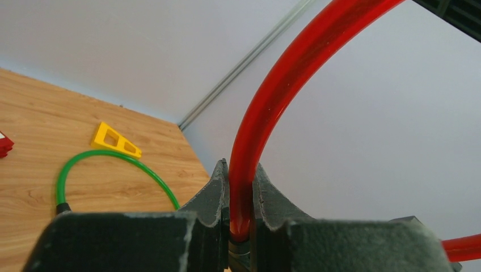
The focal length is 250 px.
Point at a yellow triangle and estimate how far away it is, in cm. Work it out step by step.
Pixel: (121, 144)
Endpoints: (95, 133), (141, 156)
Span in pixels = sqrt((141 - 95)^2 + (156 - 133)^2) = 51 px
Actual span: about 12.4 cm
Depth = focal length * actual span / span in pixels = 250 * 12.4 / 51 = 60.8 cm
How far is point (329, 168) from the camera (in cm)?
81.0
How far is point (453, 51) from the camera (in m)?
0.71
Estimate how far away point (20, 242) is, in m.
0.34
